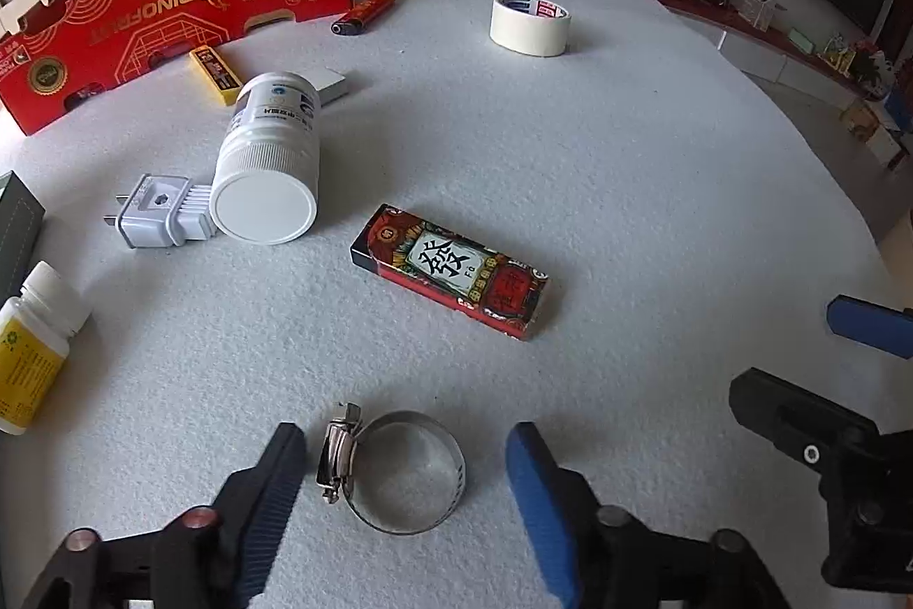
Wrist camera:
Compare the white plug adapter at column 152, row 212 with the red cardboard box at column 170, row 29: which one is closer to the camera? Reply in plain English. Between the red cardboard box at column 170, row 29 and the white plug adapter at column 152, row 212, the nearer to the camera turns out to be the white plug adapter.
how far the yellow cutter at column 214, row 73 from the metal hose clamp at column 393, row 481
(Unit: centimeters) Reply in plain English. The yellow cutter at column 214, row 73 and the metal hose clamp at column 393, row 481 sit about 24.7 centimeters from each other.
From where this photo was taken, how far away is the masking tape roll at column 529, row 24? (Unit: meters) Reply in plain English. The masking tape roll at column 529, row 24 lies at roughly 0.211 meters from the camera.
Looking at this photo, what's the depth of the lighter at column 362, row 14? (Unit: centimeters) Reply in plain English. In camera coordinates, the lighter at column 362, row 14 has a depth of 24.1 centimeters.
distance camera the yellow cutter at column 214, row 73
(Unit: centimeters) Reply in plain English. The distance between the lens and the yellow cutter at column 214, row 73 is 21.1 centimeters.
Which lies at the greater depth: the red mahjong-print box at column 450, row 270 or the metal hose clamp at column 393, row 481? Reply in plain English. Depth comparison of the red mahjong-print box at column 450, row 270 and the metal hose clamp at column 393, row 481: the farther is the red mahjong-print box.
